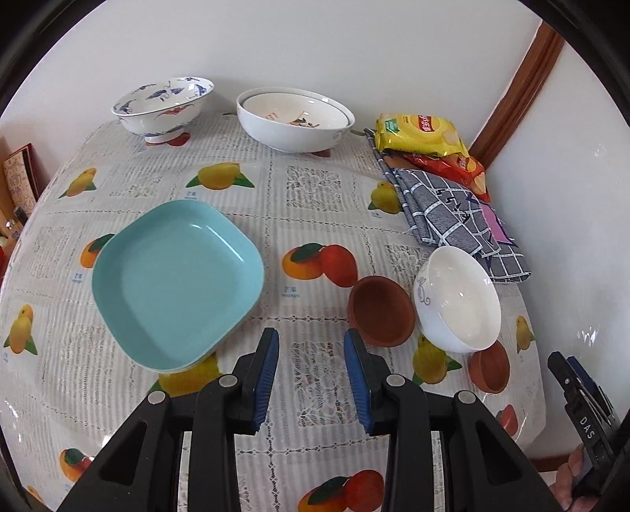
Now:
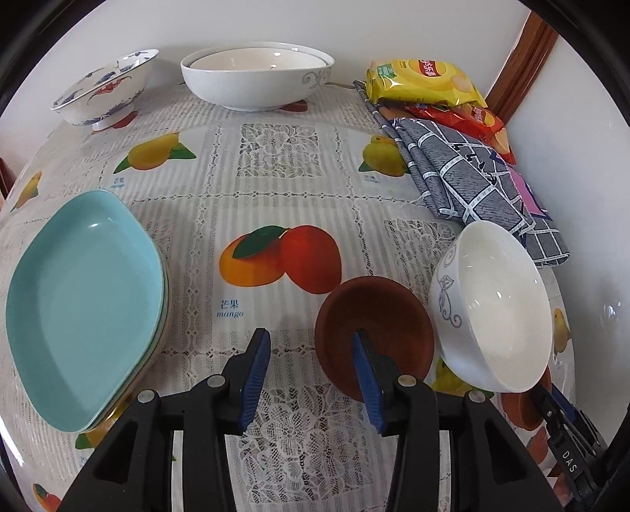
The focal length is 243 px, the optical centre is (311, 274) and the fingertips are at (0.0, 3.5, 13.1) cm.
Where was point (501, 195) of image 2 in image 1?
[466, 229]
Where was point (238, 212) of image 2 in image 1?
[290, 231]
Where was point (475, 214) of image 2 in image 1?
[446, 241]
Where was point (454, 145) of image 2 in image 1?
[438, 191]
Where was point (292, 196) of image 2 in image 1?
[325, 224]
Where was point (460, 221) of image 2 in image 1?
[436, 247]
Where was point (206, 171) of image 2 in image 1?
[264, 199]
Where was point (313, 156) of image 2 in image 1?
[337, 196]
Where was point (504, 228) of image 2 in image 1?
[466, 251]
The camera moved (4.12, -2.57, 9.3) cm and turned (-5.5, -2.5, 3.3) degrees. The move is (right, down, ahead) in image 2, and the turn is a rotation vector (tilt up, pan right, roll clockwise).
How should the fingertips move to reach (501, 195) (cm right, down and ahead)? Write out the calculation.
Same point in image 1: (466, 229)
Lens distortion: too large to triangulate
Depth: about 15.7 cm
Right of the camera: about 16.8 cm
Down from the camera: about -7.0 cm
Offset = (right, down, depth) - fingertips = (16.8, -7.0, 15.7) - (0.0, 3.5, 13.1) = (16.8, -10.5, 2.6) cm
Between the fingers? no
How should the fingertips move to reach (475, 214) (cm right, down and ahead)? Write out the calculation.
Same point in image 1: (446, 241)
Lens distortion: too large to triangulate
Depth: about 17.0 cm
Right of the camera: about 14.3 cm
Down from the camera: about -5.2 cm
Offset = (right, down, depth) - fingertips = (14.3, -5.2, 17.0) - (0.0, 3.5, 13.1) = (14.3, -8.7, 3.9) cm
Between the fingers? no
